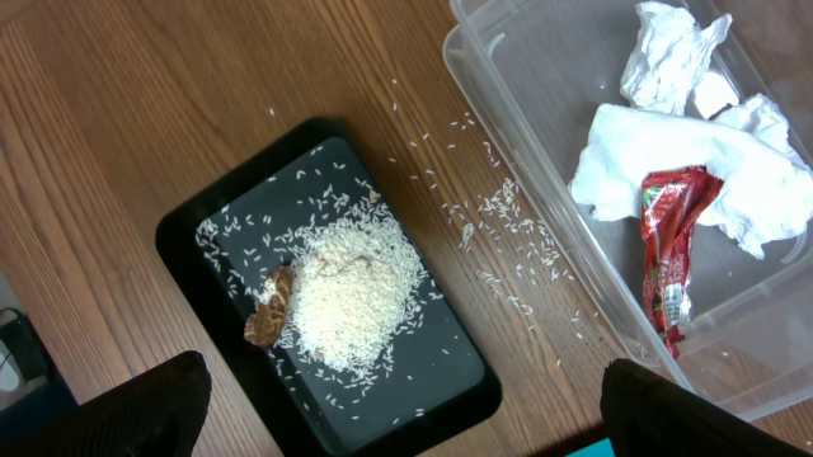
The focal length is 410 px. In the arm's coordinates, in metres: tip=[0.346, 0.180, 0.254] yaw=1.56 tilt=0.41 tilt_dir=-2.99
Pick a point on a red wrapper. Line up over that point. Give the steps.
Red wrapper: at (678, 192)
Going straight down, the gripper lands at: (427, 252)
Gap right in the picture ~ 0.183 m
Gap up in the picture ~ 0.052 m
Picture right, in the arm's axes = (cos(yaw), sin(yaw)) = (cos(1.56), sin(1.56)) = (0.011, 1.000)
Picture up, in the arm's axes = (-sin(yaw), cos(yaw)) = (-1.000, 0.011)
Move = gap right * picture right + gap up * picture up = 0.183 * (0.011, 1.000) + 0.052 * (-1.000, 0.011) = (-0.050, 0.184) m
Goal = tip + move = (0.346, 0.180) + (-0.050, 0.184) = (0.296, 0.364) m
Distance to move = sqrt((-0.050)**2 + 0.184**2) = 0.191 m
Lined up to begin with (within 0.02 m)? 0.191 >= 0.02, so no
